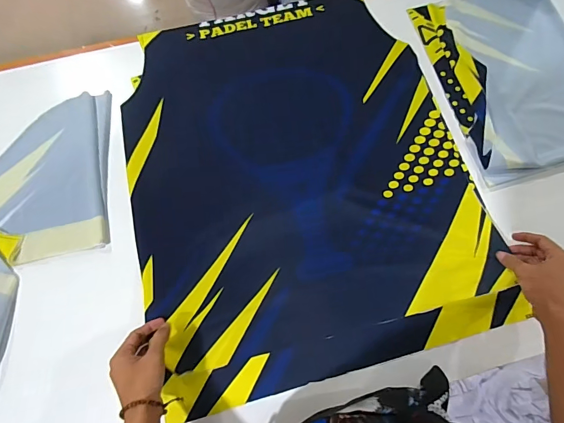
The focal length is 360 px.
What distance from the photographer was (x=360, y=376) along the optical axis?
561 mm

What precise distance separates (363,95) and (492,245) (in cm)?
35.4

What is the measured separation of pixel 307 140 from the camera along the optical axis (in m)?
0.662

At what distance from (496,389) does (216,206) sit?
46.49 inches

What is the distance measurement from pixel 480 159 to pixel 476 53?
0.779 feet

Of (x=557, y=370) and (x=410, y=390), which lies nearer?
(x=557, y=370)

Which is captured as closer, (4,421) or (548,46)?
(4,421)

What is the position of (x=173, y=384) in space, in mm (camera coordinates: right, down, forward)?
(-164, 264, 568)

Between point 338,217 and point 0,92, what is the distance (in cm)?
72.0

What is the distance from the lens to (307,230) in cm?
62.3

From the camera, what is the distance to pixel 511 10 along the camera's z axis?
2.482 feet

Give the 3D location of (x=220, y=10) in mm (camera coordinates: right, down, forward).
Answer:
(-216, -718, 1311)

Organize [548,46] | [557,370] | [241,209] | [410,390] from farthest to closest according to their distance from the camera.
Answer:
[548,46] > [241,209] > [410,390] > [557,370]

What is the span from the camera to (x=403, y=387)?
542 mm

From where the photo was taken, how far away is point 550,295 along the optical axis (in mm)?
462

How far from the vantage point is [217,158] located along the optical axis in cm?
66.1

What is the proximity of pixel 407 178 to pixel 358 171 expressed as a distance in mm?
92

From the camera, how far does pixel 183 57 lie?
2.398 ft

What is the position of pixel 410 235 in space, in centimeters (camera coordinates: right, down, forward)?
(22.1, 4.2, 61.4)

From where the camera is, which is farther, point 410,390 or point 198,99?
point 198,99

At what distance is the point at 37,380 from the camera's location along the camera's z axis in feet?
1.931

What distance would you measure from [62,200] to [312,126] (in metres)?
0.457

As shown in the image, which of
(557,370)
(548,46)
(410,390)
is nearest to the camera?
(557,370)
